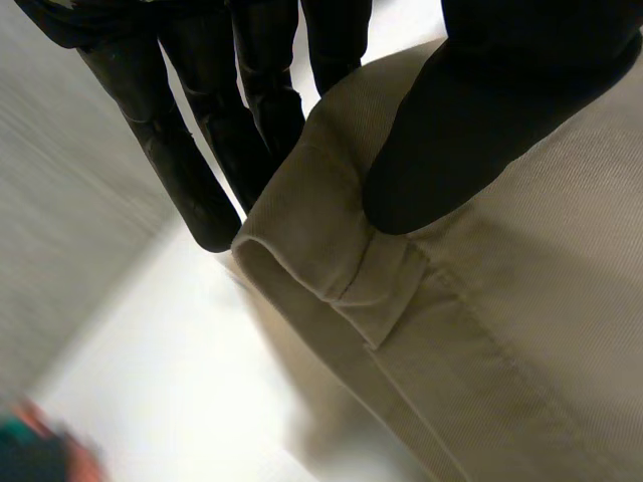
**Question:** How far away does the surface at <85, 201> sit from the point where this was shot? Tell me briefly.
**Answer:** Depth: 63.8 centimetres.

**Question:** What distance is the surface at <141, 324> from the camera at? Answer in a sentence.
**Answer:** The surface at <141, 324> sits about 48.6 centimetres away.

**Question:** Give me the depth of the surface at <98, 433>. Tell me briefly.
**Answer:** Maybe 37.9 centimetres.

